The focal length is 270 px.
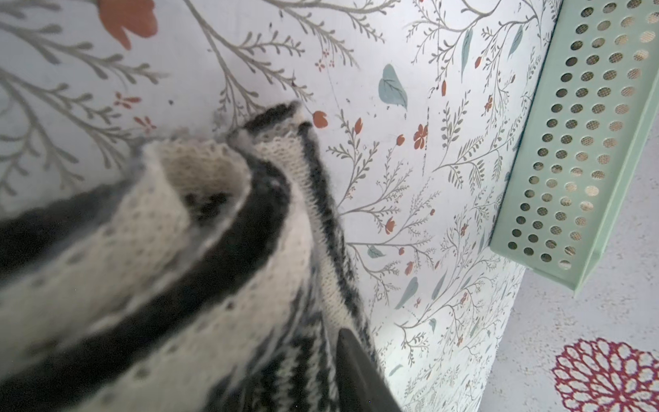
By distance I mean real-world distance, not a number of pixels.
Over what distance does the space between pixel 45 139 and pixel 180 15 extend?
0.162 ft

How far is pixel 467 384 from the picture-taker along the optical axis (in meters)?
0.52

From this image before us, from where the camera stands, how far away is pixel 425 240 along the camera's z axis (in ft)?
0.77

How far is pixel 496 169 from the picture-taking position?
0.999ft

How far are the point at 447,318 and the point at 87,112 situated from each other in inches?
14.54

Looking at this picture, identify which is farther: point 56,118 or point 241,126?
point 241,126

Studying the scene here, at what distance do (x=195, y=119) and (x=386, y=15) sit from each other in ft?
0.35

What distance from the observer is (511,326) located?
2.095ft

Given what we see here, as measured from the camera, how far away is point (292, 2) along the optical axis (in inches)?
3.89

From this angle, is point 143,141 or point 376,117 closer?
point 143,141

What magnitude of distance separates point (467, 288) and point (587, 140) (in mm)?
191

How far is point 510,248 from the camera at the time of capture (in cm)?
34.5

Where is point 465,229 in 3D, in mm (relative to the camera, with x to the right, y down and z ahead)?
(137, 21, 294)

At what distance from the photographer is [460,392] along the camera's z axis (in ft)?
1.66

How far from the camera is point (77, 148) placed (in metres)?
0.07

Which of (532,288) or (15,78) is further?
(532,288)

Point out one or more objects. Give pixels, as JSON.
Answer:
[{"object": "knit", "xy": [183, 244]}]

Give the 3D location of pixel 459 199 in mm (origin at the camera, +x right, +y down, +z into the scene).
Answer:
(117, -7, 260)
